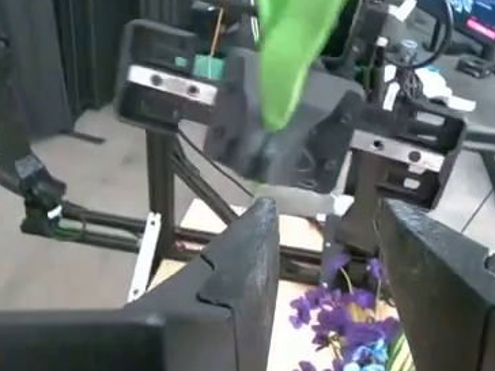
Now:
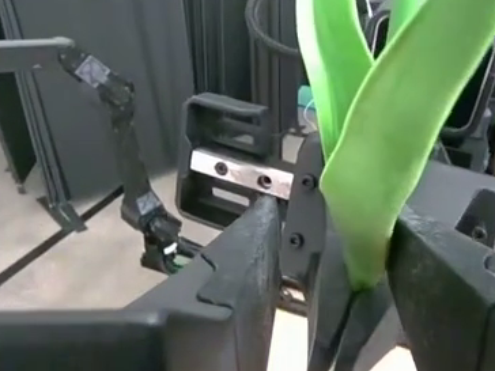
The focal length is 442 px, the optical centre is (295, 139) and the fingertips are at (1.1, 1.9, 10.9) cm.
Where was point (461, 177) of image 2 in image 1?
[335, 81]
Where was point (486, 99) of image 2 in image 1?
[354, 38]
